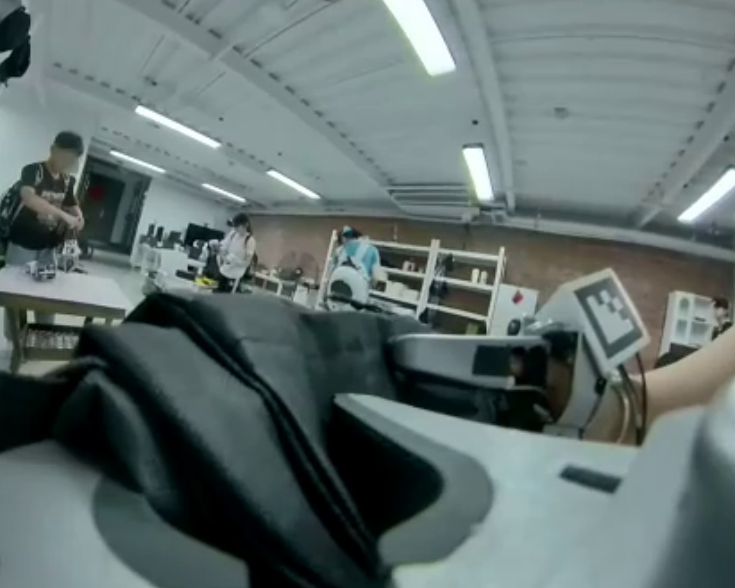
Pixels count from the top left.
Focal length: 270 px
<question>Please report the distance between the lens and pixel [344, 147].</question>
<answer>128.2 in</answer>
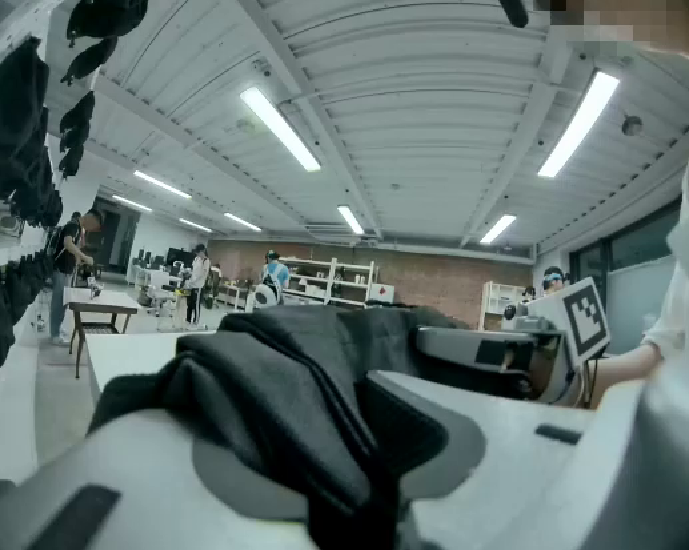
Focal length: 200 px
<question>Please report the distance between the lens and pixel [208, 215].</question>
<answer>191.6 in</answer>
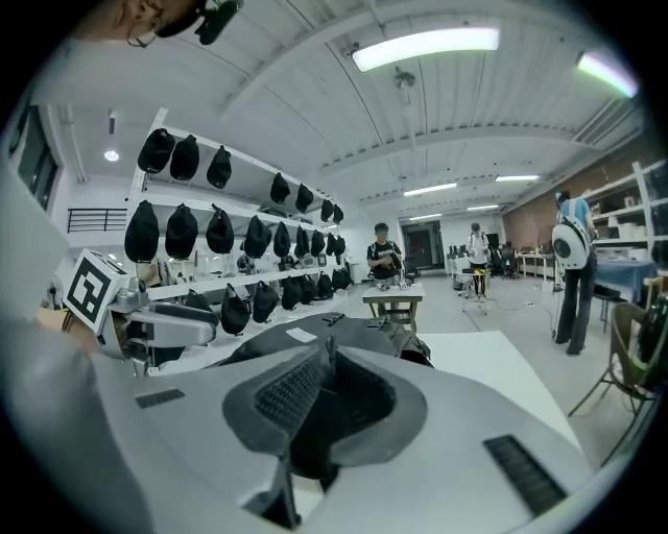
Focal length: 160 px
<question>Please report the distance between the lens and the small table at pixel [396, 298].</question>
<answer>60.0 in</answer>
